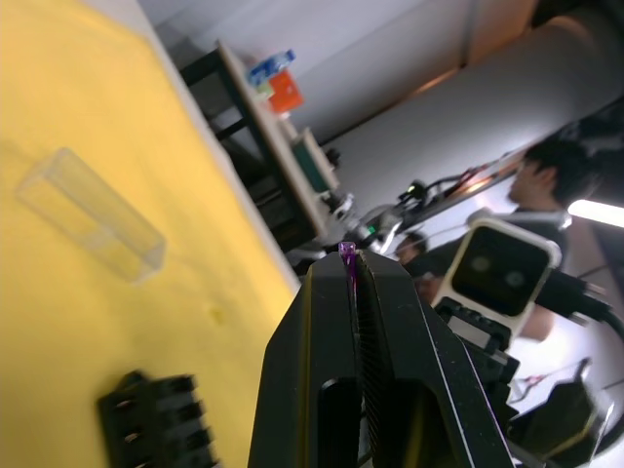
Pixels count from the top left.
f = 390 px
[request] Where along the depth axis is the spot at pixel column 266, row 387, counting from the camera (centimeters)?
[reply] It's roughly 6.1 cm from the lens.
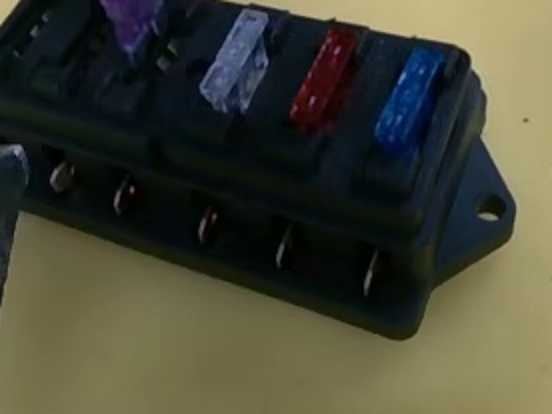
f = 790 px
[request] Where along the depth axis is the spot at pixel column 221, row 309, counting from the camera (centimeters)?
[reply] It's roughly 15.1 cm from the lens.
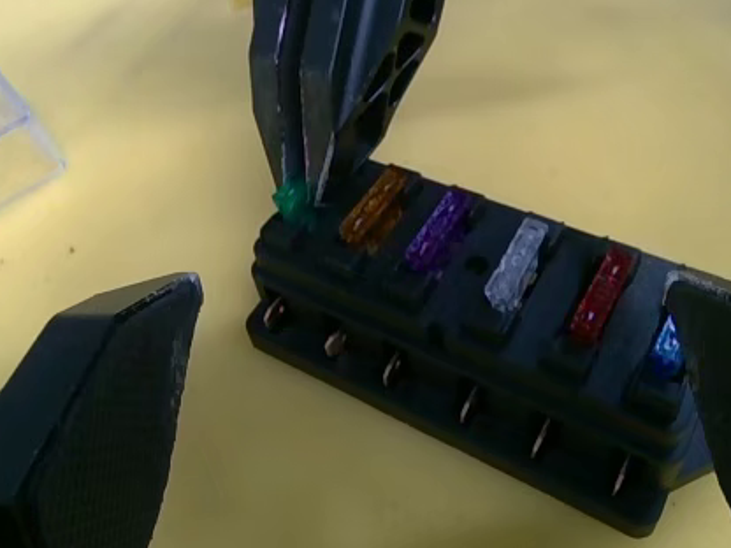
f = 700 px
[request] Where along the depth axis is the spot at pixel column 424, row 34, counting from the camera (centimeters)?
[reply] It's roughly 13.1 cm from the lens.
